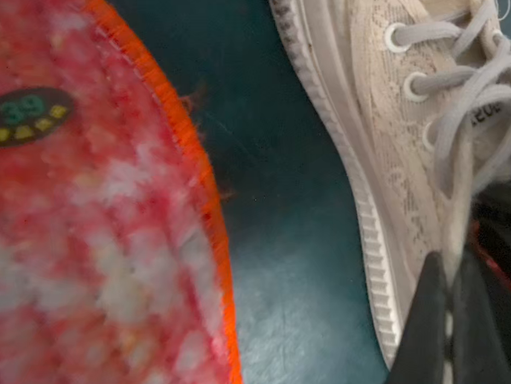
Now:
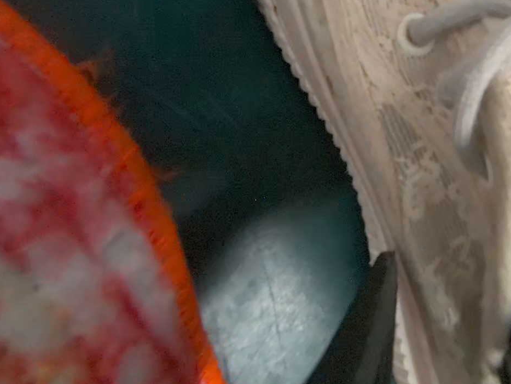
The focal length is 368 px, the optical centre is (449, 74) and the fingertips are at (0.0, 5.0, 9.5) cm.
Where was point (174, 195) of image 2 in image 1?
[229, 211]
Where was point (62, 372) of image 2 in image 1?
[141, 343]
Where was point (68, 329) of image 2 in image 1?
[149, 307]
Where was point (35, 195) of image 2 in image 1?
[143, 195]
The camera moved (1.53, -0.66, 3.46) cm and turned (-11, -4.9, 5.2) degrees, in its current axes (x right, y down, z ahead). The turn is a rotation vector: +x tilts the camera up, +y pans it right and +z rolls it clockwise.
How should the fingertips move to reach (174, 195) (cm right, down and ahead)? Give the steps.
In image 1: (229, 211)
Lens distortion: small
Without the rotation = (229, 211) rotated by (11, 4.9, -5.2) degrees = (289, 147)
Parallax in x = 289 - 174 = 115 px
Pixels from centre = 289 - 449 = -160 px
Depth = (focal length * move right - pixels from centre * move ahead) / parallax = (368 * 1.53 - (-160) * 3.46) / 115 = (563.04 - (-553.6)) / 115 = 1116.64 / 115 = 9.7 cm
Right of the camera ~ -7.3 cm
Down from the camera ~ 3.0 cm
From the fingertips = (right, down, depth) - fingertips = (-7.3, 3.0, 9.7) - (0.0, 5.0, 9.5) = (-7.3, -2.0, 0.2) cm
Between the fingers? no
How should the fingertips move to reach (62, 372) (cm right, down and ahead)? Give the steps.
In image 1: (141, 343)
Lens distortion: small
Without the rotation = (141, 343) rotated by (11, 4.9, -5.2) degrees = (238, 256)
Parallax in x = 238 - 62 = 176 px
Pixels from centre = 238 - 449 = -211 px
Depth = (focal length * move right - pixels from centre * move ahead) / parallax = (368 * 1.53 - (-211) * 3.46) / 176 = (563.04 - (-730.06)) / 176 = 1293.1 / 176 = 7.3 cm
Right of the camera ~ -7.8 cm
Down from the camera ~ 5.6 cm
From the fingertips = (right, down, depth) - fingertips = (-7.8, 5.6, 7.3) - (0.0, 5.0, 9.5) = (-7.8, 0.6, -2.2) cm
Between the fingers? no
